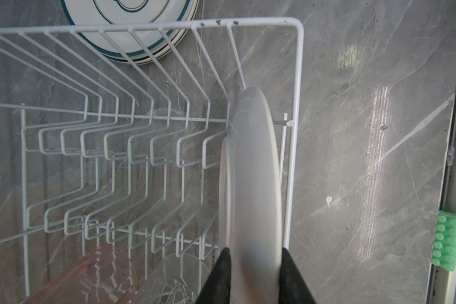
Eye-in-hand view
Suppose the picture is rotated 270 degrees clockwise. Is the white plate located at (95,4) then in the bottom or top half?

Bottom

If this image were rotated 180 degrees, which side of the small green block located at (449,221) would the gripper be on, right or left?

Right

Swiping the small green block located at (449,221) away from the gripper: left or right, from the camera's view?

Right

